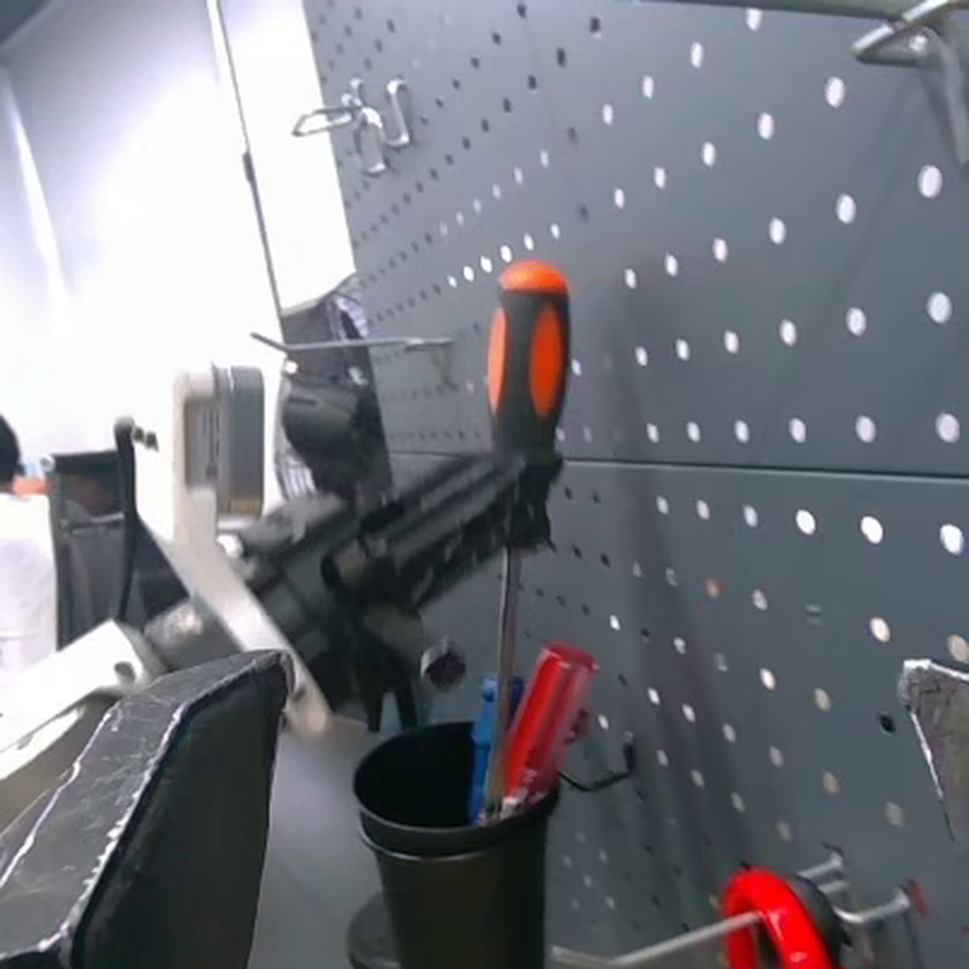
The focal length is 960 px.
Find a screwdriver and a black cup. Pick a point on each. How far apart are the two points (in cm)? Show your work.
Screwdriver: pixel (525, 364), depth ≈ 32.3 cm
Black cup: pixel (458, 914), depth ≈ 36.4 cm
Offset across the image ≈ 20.3 cm
Depth offset = 36.4 − 32.3 = 4.1 cm
Distance = √(offset across the image² + depth offset²) = √(20.3² + 4.1²) = 20.7 cm
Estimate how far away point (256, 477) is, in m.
0.256
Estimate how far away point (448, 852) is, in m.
0.354
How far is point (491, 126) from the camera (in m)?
0.379
